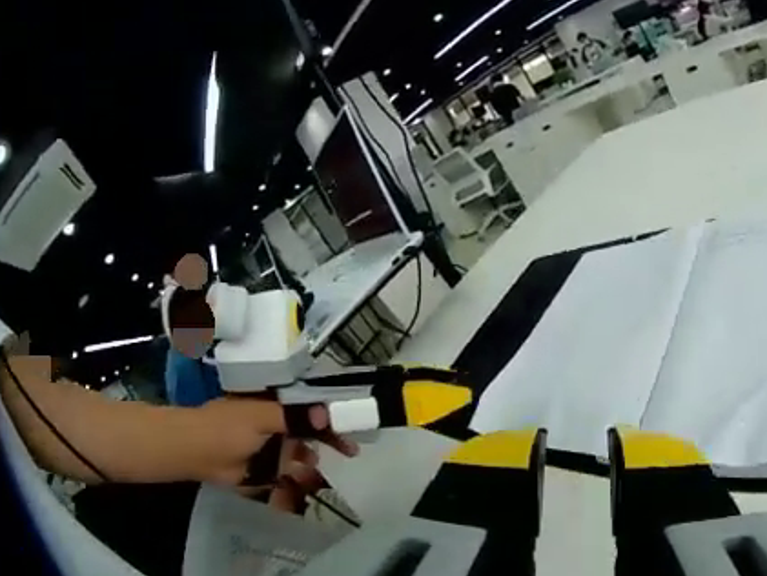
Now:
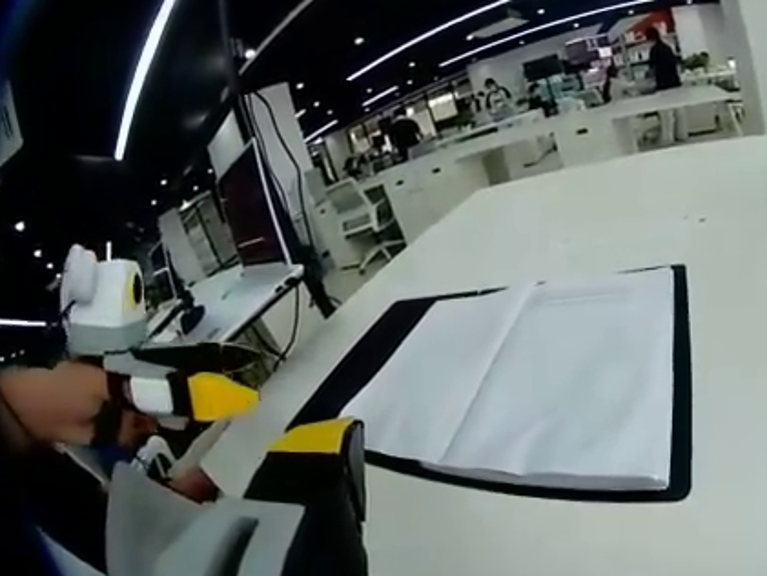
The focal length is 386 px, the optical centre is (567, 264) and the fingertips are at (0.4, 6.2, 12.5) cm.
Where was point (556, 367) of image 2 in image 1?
[760, 318]
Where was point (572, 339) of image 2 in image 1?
out of view
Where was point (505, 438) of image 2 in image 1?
[713, 419]
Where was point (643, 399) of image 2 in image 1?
out of view
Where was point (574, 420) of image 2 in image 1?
out of view
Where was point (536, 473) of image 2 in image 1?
[763, 462]
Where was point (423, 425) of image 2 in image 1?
[597, 408]
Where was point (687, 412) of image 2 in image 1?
out of view
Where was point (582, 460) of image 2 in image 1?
out of view
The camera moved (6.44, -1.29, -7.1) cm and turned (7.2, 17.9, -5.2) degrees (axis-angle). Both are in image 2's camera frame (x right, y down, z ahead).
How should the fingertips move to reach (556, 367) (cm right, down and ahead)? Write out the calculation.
Match in image 1: (760, 318)
Lens distortion: too large to triangulate
Depth: about 36.2 cm
Right of the camera: about -1.0 cm
Down from the camera: about 9.9 cm
Offset = (right, down, depth) - fingertips = (-1.0, 9.9, 36.2) - (0.4, 6.2, 12.5) = (-1.4, 3.7, 23.7) cm
Between the fingers? no
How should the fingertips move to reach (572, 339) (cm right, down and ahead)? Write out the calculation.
Match in image 1: out of view, so can't triangulate
Depth: about 39.3 cm
Right of the camera = (x - centre x) * depth / focal length = (572 - 567) * 39.3 / 386 = 0.5 cm
Down from the camera = (y - centre y) * depth / focal length = (339 - 264) * 39.3 / 386 = 7.6 cm
Offset = (right, down, depth) - fingertips = (0.5, 7.6, 39.3) - (0.4, 6.2, 12.5) = (0.1, 1.4, 26.8) cm
Between the fingers? no
